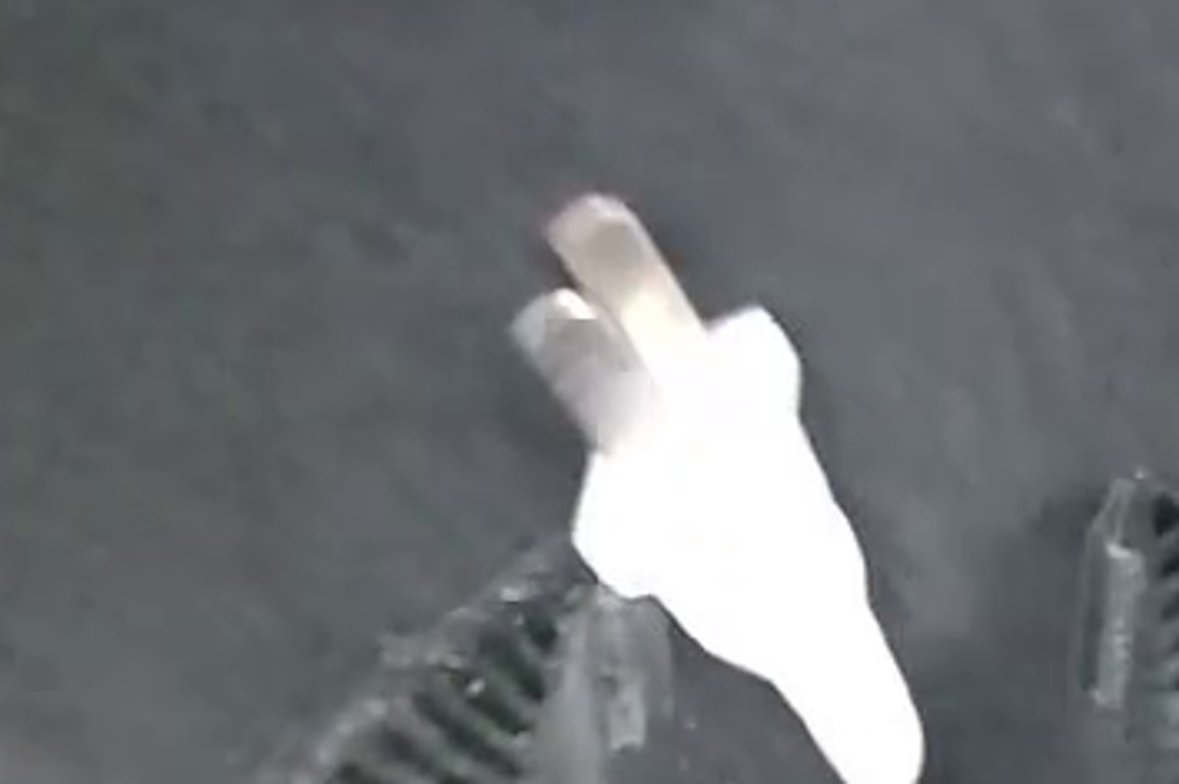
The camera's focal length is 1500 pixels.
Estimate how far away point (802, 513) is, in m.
0.115
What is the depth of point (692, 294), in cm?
11.6
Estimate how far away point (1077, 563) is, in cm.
12.9
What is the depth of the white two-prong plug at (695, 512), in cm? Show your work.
Actual size ≈ 2.0 cm
Opposite edges: (578, 552), (820, 471)
Apparent size = sqrt((820 - 578)^2 + (552 - 471)^2) = 255 px
Depth = focal length * actual size / apparent size = 1500 * 2.0 / 255 = 11.8 cm
